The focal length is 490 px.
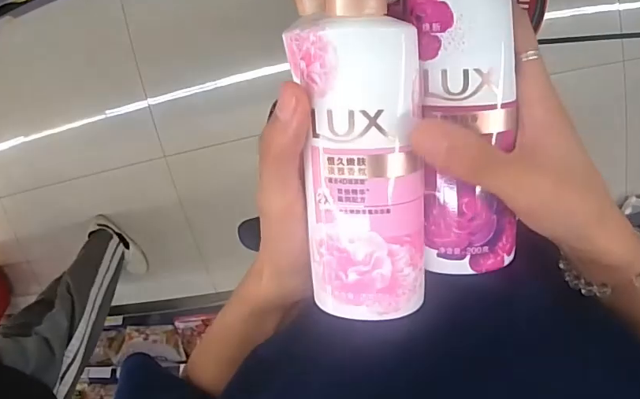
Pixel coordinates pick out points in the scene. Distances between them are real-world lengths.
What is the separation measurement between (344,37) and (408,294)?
0.127 meters

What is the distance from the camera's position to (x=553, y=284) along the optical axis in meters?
0.285

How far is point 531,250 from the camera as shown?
30.4 cm

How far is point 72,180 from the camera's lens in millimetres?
1624

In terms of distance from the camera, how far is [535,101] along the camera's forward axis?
0.213m

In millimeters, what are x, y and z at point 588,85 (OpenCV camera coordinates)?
(882, -364, 1391)

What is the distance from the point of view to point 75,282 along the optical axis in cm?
131.9

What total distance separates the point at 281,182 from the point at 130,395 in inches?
8.40

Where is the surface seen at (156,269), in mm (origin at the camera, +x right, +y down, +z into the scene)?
(-600, 264, 1698)

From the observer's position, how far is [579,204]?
20.6cm

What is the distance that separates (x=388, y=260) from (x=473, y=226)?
0.153 feet

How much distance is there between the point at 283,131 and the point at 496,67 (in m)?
0.102

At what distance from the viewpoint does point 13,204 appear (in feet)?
5.497

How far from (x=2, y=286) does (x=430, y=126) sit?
218.3 centimetres

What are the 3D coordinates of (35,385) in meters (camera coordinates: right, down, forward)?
(-0.617, 0.411, 0.859)

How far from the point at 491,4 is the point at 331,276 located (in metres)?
0.151

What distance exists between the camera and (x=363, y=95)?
0.200m

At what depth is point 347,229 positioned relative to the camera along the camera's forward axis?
0.224m
